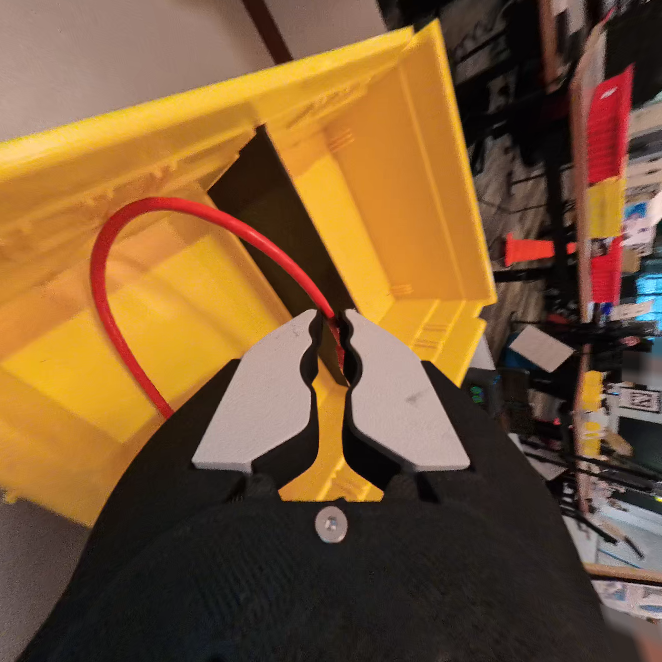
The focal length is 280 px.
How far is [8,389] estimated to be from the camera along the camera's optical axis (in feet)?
0.362

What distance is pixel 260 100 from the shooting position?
9.8 cm

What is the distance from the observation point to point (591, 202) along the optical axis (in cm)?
125.6

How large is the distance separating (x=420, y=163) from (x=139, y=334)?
0.758ft

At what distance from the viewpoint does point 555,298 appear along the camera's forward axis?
4582 millimetres

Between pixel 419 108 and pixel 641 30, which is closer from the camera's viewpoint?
pixel 419 108

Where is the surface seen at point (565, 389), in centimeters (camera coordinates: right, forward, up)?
(216.6, 256.0, -53.9)

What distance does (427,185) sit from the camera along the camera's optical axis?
0.227 meters

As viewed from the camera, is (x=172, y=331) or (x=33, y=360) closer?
(x=33, y=360)

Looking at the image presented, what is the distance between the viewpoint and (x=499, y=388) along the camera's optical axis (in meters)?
0.474

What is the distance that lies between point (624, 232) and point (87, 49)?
7.977ft

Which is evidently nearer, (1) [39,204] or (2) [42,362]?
(1) [39,204]

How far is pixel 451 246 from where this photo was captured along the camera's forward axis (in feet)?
0.822

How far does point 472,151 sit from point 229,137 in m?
2.480

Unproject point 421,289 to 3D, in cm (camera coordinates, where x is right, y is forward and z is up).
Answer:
(9.7, 29.9, 4.5)

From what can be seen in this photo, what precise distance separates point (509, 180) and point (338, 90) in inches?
143.51

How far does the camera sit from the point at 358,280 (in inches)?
11.03

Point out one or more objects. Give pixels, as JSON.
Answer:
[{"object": "yellow plastic bin", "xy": [359, 89]}, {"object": "red cord", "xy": [222, 219]}]
